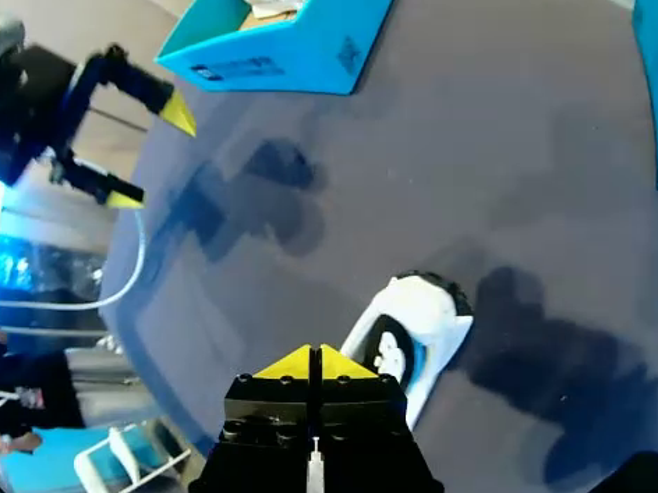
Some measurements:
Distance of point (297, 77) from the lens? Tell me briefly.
That's 13.7 inches.
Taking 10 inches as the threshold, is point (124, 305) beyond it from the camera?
yes
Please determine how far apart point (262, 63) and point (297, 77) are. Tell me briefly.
My estimate is 2.0 inches.
